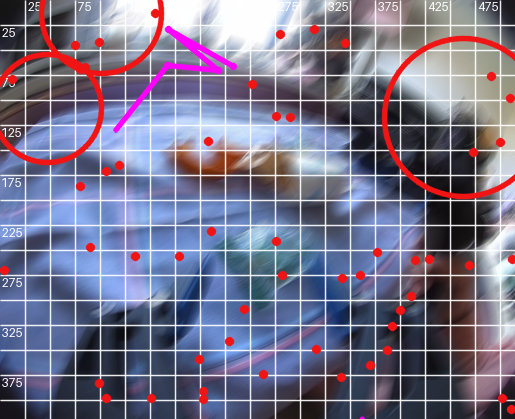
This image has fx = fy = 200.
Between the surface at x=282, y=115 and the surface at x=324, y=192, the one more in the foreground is the surface at x=324, y=192.
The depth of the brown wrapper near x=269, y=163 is 0.22m.
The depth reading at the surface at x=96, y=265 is 0.10m.
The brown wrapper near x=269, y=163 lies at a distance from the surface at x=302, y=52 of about 1.70m.
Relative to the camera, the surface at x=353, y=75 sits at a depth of 1.50m.
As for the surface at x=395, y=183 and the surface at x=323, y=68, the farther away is the surface at x=323, y=68.
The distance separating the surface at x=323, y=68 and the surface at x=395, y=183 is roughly 1.98m.
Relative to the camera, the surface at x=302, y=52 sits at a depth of 1.28m.
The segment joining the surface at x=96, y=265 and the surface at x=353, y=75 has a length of 2.23m.
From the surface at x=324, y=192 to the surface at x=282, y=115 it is 0.31m.
